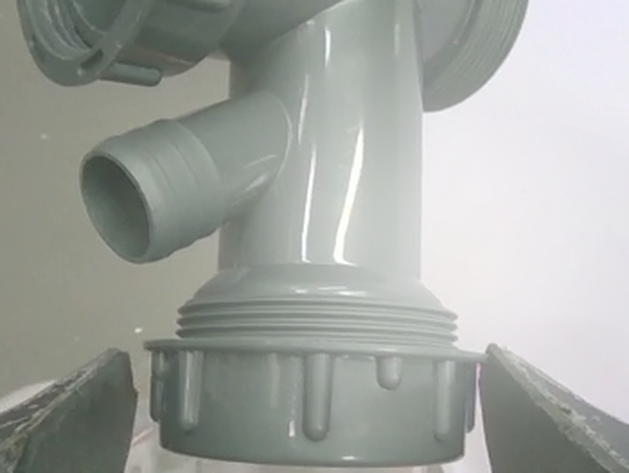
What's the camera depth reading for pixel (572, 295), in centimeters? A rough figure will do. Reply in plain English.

Somewhere near 67 centimeters.

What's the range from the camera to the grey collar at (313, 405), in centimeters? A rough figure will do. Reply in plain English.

I'd estimate 12 centimeters.

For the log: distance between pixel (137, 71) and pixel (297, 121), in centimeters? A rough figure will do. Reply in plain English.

Roughly 3 centimeters.

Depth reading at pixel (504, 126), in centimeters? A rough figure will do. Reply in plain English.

Roughly 69 centimeters from the viewpoint.

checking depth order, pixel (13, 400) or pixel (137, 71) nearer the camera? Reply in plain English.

pixel (137, 71)

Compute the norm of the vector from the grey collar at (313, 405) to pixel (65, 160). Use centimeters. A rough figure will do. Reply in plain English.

About 50 centimeters.

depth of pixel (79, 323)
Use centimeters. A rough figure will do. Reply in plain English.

That's 52 centimeters.

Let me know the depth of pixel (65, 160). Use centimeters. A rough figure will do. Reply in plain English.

Roughly 57 centimeters from the viewpoint.

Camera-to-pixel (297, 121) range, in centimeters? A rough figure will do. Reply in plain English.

That's 13 centimeters.

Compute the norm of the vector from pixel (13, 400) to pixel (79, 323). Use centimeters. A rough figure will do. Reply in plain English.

Roughly 8 centimeters.

